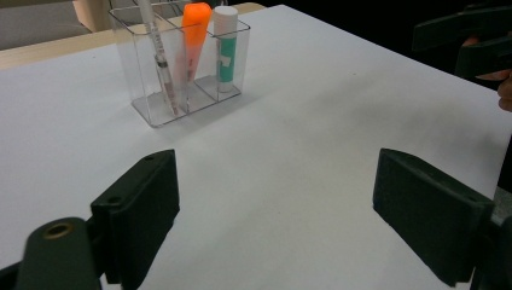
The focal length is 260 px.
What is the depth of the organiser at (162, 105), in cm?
27.8
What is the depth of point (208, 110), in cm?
31.2
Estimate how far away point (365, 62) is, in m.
0.47
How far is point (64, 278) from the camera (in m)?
0.05
